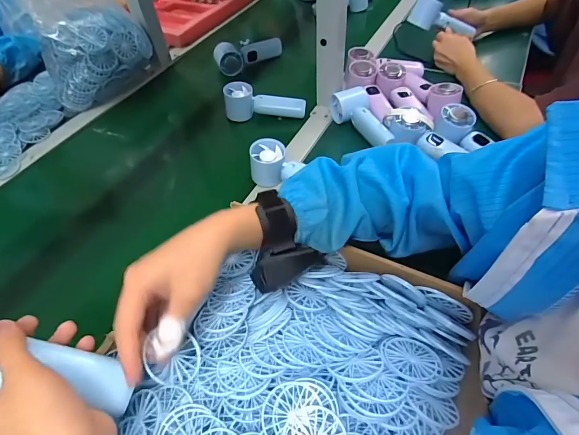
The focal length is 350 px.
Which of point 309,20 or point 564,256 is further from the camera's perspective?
point 309,20

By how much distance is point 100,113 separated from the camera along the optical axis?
763 millimetres

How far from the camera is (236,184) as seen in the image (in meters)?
1.056

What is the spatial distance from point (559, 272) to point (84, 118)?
84.0 cm

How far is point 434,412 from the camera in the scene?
0.981ft

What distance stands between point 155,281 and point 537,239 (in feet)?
0.869

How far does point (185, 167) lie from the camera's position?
1.007 m

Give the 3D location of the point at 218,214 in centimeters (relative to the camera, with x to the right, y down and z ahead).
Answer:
(-6.5, -0.3, 32.0)

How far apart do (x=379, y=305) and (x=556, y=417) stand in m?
0.210

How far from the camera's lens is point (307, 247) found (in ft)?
1.180

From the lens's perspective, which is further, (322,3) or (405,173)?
(322,3)

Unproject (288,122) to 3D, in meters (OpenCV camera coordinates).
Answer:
(-0.001, -0.186, 0.684)

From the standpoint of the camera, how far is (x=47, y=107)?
0.742 metres

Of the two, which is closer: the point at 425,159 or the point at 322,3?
the point at 425,159

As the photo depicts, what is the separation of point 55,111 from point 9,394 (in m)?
0.680

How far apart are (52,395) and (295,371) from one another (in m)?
0.184

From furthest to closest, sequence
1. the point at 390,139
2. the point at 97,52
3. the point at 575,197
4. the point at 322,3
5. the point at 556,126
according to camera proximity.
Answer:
the point at 322,3 > the point at 97,52 > the point at 390,139 > the point at 556,126 > the point at 575,197

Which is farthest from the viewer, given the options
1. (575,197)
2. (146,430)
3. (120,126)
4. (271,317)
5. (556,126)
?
(120,126)

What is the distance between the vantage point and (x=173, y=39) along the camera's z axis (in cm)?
89.7

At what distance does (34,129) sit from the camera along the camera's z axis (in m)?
0.688

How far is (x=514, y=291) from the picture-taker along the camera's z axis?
0.727 ft

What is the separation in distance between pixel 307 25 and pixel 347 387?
3.643 feet

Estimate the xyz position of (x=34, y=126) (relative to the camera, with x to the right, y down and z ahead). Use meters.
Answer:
(-0.507, -0.180, 0.691)
